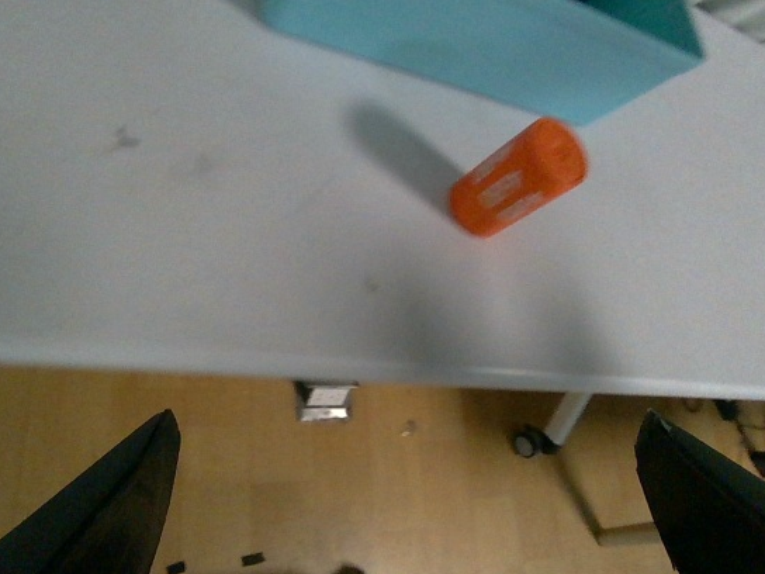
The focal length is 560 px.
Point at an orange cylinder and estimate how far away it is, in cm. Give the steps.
Position in the image: (540, 163)
Opposite edges: (456, 220), (576, 139)
Apparent size = sqrt((576 - 456)^2 + (220 - 139)^2) = 145 px
Real size ≈ 8.9 cm
Distance = focal length * real size / apparent size = 560 * 8.9 / 145 = 34.4 cm
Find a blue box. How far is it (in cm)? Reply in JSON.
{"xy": [353, 13], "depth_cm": 34.8}
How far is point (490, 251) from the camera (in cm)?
38.9
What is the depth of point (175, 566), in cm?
95.1
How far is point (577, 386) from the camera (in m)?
0.394
